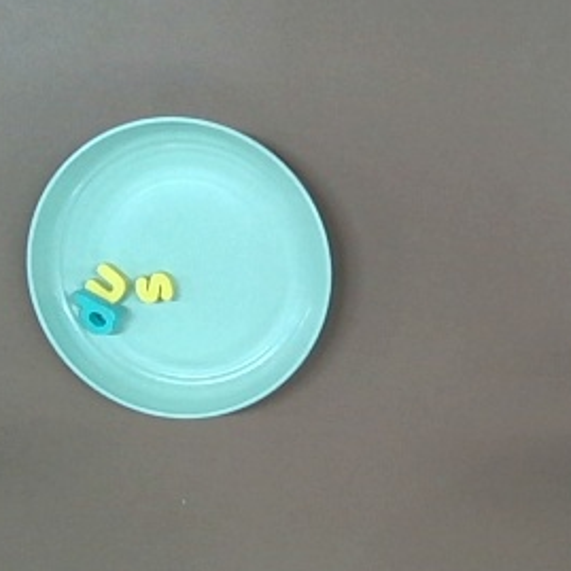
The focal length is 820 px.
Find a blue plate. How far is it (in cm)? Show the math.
Location: (181, 198)
Endpoints: (28, 267), (330, 267)
Span in the image = 330 - 28 = 302 px
True span ~ 19.8 cm
Depth = focal length * true span / span in the image = 820 * 19.8 / 302 = 53.8 cm
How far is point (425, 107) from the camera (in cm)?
53.8
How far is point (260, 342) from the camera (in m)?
0.563
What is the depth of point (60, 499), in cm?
59.5
